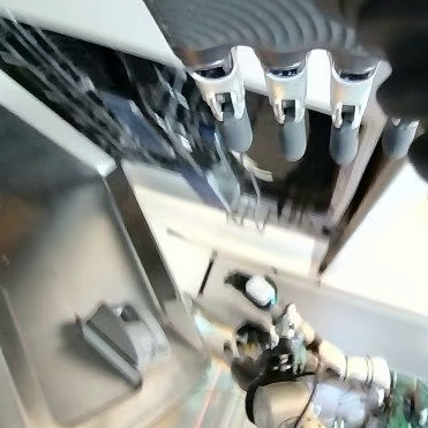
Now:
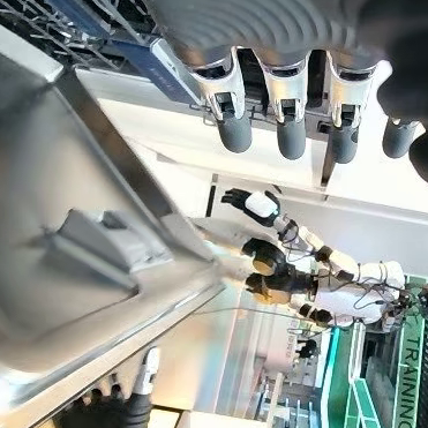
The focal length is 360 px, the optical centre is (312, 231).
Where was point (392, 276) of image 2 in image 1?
[378, 372]
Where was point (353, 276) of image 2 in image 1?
[340, 370]
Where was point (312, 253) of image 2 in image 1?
[302, 342]
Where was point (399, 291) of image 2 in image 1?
[385, 390]
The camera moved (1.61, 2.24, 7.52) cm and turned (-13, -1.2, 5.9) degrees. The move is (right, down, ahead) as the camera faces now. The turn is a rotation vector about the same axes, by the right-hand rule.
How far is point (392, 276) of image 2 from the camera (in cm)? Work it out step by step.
Match in image 1: (378, 372)
Lens distortion: small
With the camera's turn undone = (378, 372) rotated by (13, 1.2, -5.9) degrees = (391, 277)
Parallax in x = 391 - 392 = -1 px, too small to triangulate
Depth: about 110.7 cm
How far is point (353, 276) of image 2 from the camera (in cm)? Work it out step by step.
Match in image 1: (340, 370)
Lens distortion: small
With the camera's turn undone = (340, 370) rotated by (13, 1.2, -5.9) degrees = (355, 279)
Parallax in y = 279 - 276 = 3 px, too small to triangulate
Depth: about 108.1 cm
